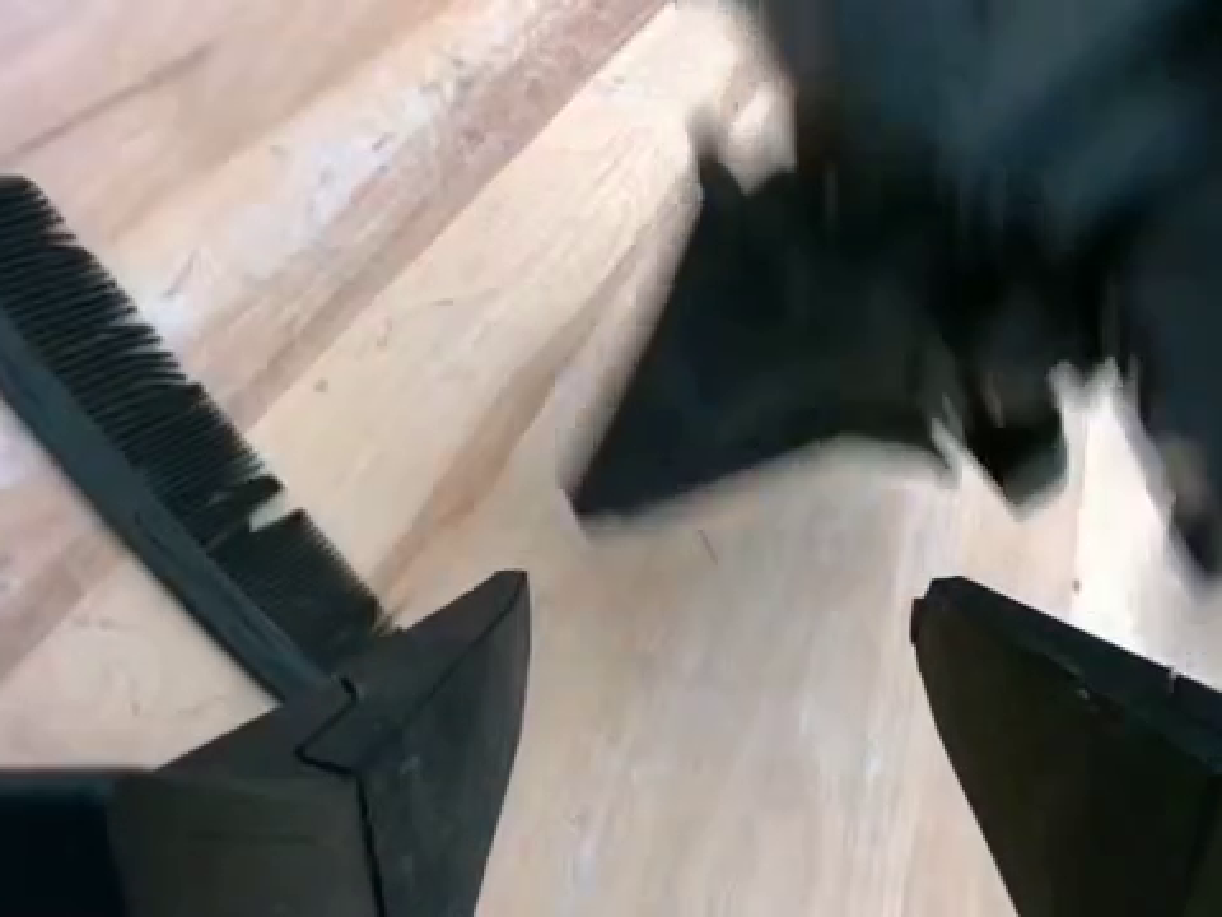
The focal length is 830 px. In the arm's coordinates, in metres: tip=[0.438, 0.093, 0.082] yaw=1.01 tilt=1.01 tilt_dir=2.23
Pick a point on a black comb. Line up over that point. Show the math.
Black comb: at (39, 314)
Where the gripper would land: (512, 732)
Error right in the picture ≈ -0.103 m
Error up in the picture ≈ 0.062 m
Picture right, in the arm's axes = (cos(yaw), sin(yaw)) = (cos(1.01), sin(1.01)) = (0.532, 0.847)
Picture up, in the arm's axes = (-sin(yaw), cos(yaw)) = (-0.847, 0.532)
Move = error right × picture right + error up × picture up = -0.103 × (0.532, 0.847) + 0.062 × (-0.847, 0.532) = (-0.107, -0.054) m
New position = tip + move = (0.438, 0.093) + (-0.107, -0.054) = (0.331, 0.039) m
Length of the move = √((-0.107)² + (-0.054)²) = 0.120 m
Already lined up (within 0.02 m)? 0.120 ≥ 0.02, so no
